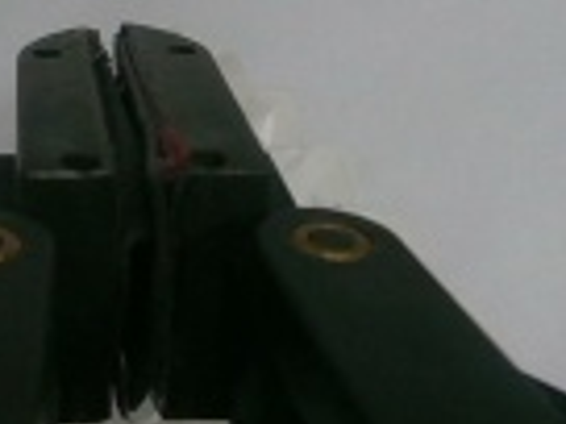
### How much more depth does point column 335, row 27 have than point column 401, row 301?
A. 5.5 centimeters
B. 9.3 centimeters
B.

### What's the depth of point column 43, row 126 in this frame?
A. 9.4 centimeters
B. 4.2 centimeters
C. 6.2 centimeters
A.

### the camera and point column 401, row 47 more than 7 centimeters apart?
A. Yes
B. No
A.

### Calculate the distance from point column 181, row 10 to point column 339, row 114.
A. 3.4 centimeters
B. 2.3 centimeters
C. 5.0 centimeters
A.

